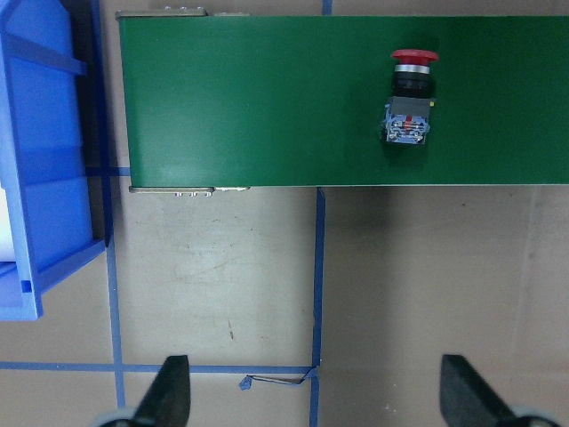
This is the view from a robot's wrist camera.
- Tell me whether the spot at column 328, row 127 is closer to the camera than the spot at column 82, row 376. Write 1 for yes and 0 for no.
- 1
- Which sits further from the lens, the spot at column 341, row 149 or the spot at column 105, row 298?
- the spot at column 105, row 298
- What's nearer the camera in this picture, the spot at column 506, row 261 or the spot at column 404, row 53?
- the spot at column 404, row 53
